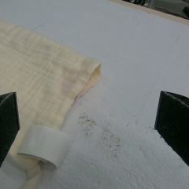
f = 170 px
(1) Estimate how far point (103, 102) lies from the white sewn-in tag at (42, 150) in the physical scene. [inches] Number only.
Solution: 3.4
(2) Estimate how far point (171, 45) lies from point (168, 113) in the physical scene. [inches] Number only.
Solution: 9.1
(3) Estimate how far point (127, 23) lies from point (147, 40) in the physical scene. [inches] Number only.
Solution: 2.3
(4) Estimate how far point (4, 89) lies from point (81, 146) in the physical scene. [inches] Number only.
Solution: 4.3
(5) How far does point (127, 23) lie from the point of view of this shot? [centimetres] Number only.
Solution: 32.4
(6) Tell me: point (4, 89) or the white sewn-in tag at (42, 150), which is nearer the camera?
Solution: white sewn-in tag at (42, 150)
